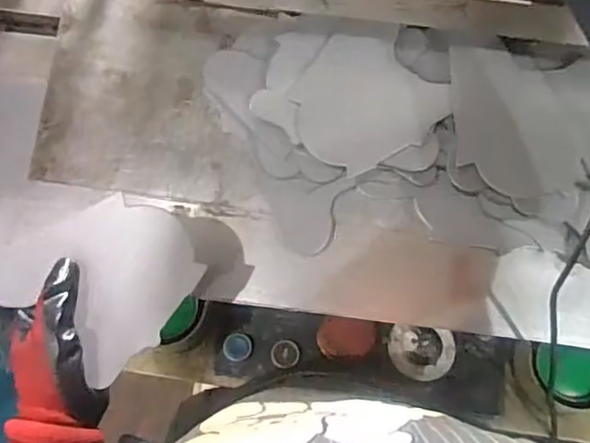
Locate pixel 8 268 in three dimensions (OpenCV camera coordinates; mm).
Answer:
(-218, 36, 435)

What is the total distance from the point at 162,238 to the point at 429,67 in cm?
28.4

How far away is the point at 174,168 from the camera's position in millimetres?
575

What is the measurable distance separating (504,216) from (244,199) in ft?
0.791

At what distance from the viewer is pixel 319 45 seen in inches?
21.66

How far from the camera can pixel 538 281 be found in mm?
555

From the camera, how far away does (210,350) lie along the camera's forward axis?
0.620m

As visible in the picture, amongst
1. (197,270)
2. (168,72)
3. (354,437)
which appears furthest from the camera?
(168,72)

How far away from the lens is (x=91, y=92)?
595 mm

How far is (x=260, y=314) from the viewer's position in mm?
630

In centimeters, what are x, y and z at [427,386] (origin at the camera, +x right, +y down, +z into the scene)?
(13.9, 17.4, 62.2)

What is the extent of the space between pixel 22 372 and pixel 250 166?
27.4 centimetres

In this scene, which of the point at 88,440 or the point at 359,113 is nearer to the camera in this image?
the point at 88,440

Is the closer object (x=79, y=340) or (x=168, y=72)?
(x=79, y=340)

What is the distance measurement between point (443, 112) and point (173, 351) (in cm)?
36.0

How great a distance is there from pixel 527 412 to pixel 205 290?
1.156ft

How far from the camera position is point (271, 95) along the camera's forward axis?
1.782 ft

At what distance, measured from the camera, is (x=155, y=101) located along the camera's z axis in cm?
59.5

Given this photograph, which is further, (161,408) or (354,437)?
(161,408)

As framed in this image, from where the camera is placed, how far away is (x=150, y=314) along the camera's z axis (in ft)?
1.447

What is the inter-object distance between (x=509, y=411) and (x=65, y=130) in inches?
21.11

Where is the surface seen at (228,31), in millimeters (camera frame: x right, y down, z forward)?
(-70, -196, 623)

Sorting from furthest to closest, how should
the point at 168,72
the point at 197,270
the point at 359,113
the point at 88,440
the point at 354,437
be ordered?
the point at 168,72 → the point at 359,113 → the point at 197,270 → the point at 88,440 → the point at 354,437
